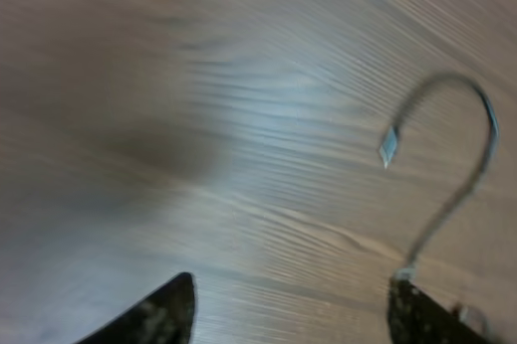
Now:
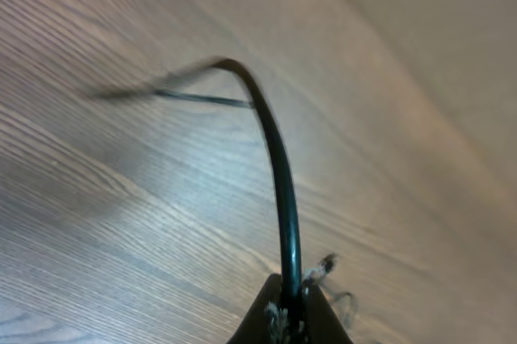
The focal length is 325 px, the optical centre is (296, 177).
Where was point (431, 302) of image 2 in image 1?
out of view
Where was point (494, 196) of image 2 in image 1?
out of view
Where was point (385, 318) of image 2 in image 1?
[510, 278]
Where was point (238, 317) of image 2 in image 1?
[332, 305]
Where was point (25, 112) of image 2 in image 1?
[11, 110]
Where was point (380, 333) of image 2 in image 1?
[504, 295]
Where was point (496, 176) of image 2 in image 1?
out of view
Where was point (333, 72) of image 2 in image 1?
out of view
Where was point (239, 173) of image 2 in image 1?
[308, 134]
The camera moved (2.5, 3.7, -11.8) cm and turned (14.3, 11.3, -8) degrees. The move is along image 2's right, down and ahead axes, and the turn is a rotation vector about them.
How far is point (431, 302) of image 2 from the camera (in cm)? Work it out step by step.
Same point in image 1: out of view, so can't triangulate
Estimated depth ≈ 59.3 cm
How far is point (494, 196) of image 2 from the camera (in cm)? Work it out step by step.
Same point in image 1: out of view, so can't triangulate
Estimated depth ≈ 66.0 cm
